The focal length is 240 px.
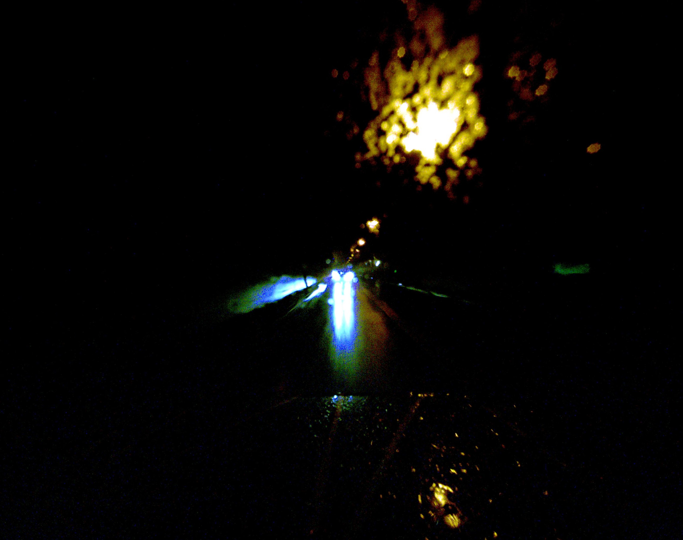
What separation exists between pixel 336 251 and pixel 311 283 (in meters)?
19.3

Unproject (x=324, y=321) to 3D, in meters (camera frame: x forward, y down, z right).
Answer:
(8.10, 1.65, -0.63)

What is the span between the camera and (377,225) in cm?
1681

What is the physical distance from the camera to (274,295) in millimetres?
11839

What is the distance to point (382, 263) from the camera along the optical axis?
4379 centimetres

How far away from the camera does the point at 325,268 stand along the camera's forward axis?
45554 millimetres

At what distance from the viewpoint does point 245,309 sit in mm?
8279

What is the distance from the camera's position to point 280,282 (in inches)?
523

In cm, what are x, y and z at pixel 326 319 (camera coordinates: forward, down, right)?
(828, 163, -58)

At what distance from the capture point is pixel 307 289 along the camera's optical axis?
2056cm

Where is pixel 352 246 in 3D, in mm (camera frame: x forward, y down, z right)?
(33188, -3679, 1279)

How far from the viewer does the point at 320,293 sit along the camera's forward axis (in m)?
18.6

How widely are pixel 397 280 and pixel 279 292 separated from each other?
21076 millimetres

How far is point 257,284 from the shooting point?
31.9ft
